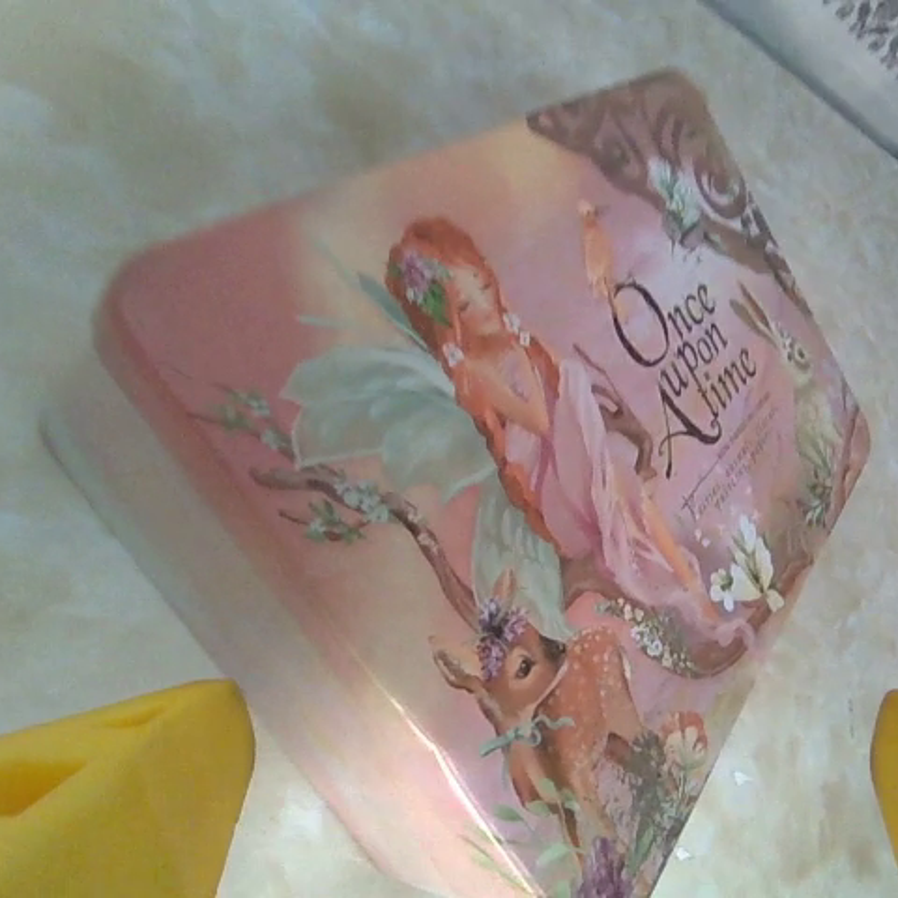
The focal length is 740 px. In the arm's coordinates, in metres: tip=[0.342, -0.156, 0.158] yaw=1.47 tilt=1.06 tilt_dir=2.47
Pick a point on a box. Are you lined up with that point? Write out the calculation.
Box: pixel (343, 356)
Spot straight below the gripper: (332, 726)
Offset right in the picture ≈ -0.008 m
Offset up in the picture ≈ 0.073 m
Picture right, in the arm's axes = (cos(yaw), sin(yaw)) = (cos(1.47), sin(1.47)) = (0.101, 0.995)
Picture up, in the arm's axes = (-sin(yaw), cos(yaw)) = (-0.995, 0.101)
Move = offset right × picture right + offset up × picture up = -0.008 × (0.101, 0.995) + 0.073 × (-0.995, 0.101) = (-0.073, -0.001) m
Goal = tip + move = (0.342, -0.156) + (-0.073, -0.001) = (0.269, -0.157) m
Length of the move = √((-0.073)² + (-0.001)²) = 0.073 m
Lined up (within 0.02 m)? 0.073 ≥ 0.02, so no
